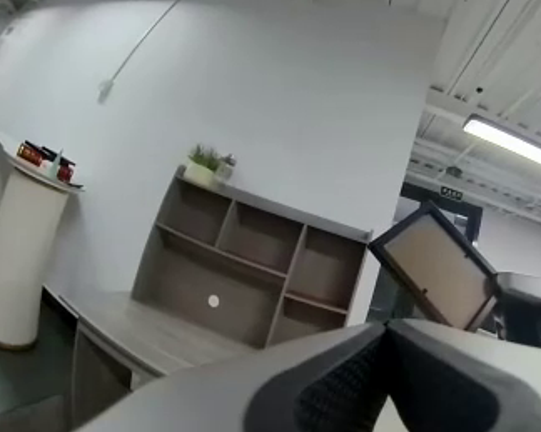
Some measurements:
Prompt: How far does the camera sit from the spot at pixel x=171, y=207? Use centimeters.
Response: 115.6 centimeters.

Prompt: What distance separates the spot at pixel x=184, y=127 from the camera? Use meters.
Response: 1.319 meters.

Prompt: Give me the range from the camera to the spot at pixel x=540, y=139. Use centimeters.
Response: 138.2 centimeters.

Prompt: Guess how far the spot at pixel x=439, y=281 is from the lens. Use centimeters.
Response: 23.7 centimeters.

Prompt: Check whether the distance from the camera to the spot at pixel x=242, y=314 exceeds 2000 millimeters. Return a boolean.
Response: False

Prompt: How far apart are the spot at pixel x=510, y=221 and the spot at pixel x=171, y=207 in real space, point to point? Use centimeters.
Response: 444.1 centimeters.

